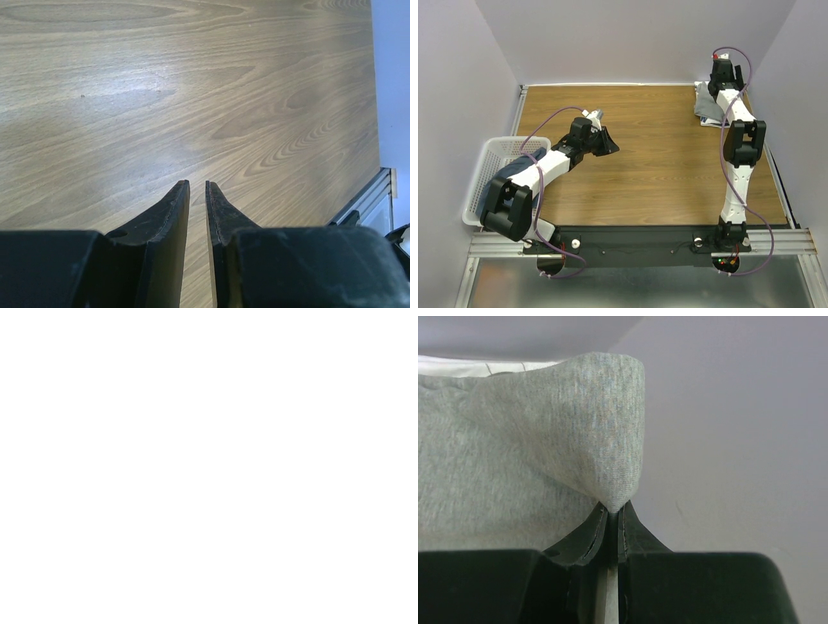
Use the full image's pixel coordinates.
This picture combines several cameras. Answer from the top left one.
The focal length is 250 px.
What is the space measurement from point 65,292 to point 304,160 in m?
0.44

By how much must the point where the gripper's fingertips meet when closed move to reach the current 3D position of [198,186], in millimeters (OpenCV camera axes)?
(-3, 18, 149)

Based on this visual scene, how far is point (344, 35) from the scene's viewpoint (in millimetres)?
494

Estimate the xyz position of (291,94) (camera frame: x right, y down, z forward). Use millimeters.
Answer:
(136, -100, 399)

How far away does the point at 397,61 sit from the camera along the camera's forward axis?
58.8cm

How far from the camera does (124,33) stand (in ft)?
0.77

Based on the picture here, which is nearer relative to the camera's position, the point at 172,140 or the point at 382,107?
the point at 172,140

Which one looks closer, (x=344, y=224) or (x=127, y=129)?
(x=127, y=129)

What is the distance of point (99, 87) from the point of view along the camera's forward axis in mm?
223

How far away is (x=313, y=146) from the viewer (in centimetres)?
44.9

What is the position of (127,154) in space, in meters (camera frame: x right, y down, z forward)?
(-0.077, -0.003, 0.244)

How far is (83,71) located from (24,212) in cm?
12.4

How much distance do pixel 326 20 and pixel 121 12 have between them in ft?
1.27

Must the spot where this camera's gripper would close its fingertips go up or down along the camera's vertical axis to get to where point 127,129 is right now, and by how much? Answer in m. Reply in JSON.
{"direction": "up", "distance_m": 0.043}

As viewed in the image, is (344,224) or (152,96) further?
(344,224)

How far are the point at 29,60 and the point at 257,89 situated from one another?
263 millimetres

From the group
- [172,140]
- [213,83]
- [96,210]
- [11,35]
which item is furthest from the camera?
[213,83]

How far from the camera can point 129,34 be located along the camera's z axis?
23.7 cm

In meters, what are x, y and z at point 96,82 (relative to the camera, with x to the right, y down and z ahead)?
(-0.098, -0.067, 0.222)

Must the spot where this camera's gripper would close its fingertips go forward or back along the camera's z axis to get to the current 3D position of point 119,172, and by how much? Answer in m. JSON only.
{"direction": "forward", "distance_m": 0.090}

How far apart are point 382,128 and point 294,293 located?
0.77m

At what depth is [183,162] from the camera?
0.28 m

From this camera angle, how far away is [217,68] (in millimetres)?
304

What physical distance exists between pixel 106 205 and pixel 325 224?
0.43m

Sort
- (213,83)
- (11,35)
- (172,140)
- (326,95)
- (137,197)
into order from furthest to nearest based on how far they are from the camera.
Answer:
(326,95) > (213,83) > (172,140) > (137,197) > (11,35)

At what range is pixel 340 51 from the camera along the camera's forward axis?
1.604 feet

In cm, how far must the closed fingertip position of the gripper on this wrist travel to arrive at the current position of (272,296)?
11.4
